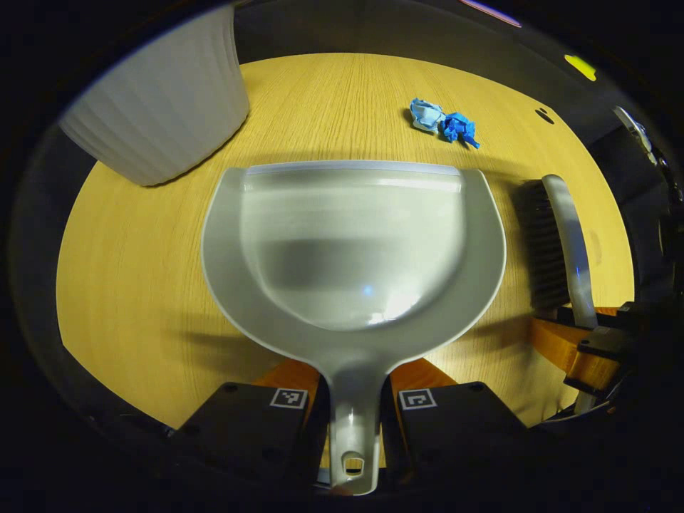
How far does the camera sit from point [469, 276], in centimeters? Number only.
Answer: 13.4
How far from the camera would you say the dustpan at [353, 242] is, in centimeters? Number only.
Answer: 15.4
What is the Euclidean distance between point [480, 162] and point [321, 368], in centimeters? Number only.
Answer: 26.0
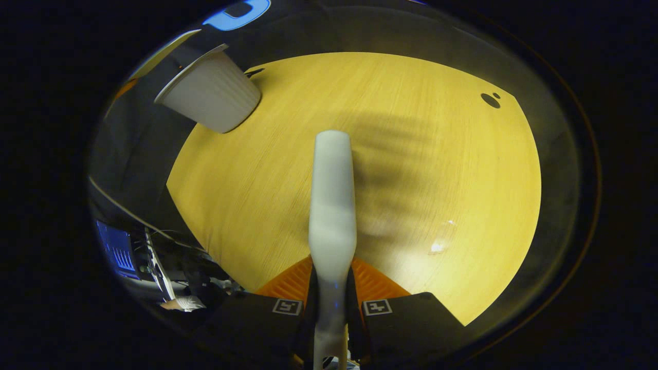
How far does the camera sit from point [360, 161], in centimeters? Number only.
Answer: 21.4
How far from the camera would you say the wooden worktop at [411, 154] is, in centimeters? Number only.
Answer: 19.6
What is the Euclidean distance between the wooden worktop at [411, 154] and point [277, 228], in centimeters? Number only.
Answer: 22.3
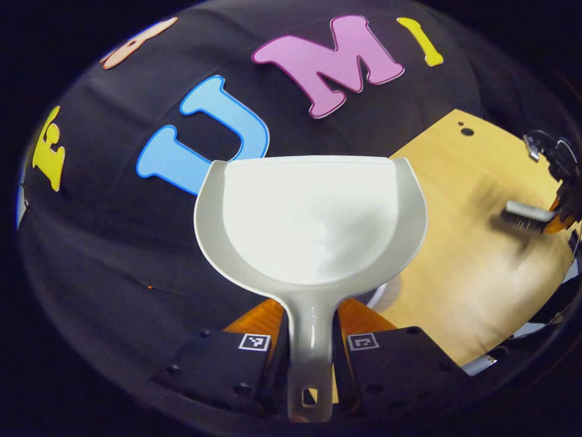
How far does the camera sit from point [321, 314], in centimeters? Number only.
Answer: 9.6
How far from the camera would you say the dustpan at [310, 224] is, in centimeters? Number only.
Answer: 14.8
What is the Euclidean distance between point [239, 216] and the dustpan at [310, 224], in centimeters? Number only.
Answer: 5.8
